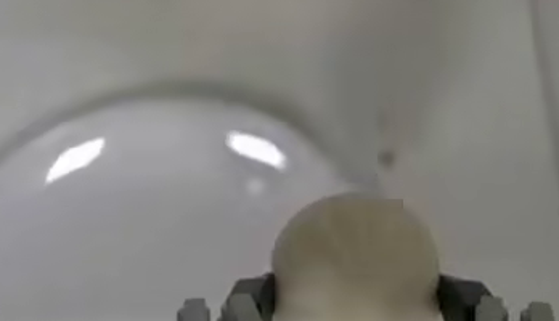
The spot at <513, 302> appears at a camera distance of 14 in.
Seen from the camera, the spot at <336, 47> lies at a depth of 14 in.
Given the spot at <466, 0> and the spot at <87, 320>, the farther one from the lens is the spot at <466, 0>.
In this image, the depth of the spot at <510, 77> is roughly 15 in.
The spot at <132, 292> has a depth from the camera of 13 in.
From the spot at <336, 47> to the spot at <466, 0> it is 4 in.
From the lens, the spot at <183, 180> is about 13 in away.
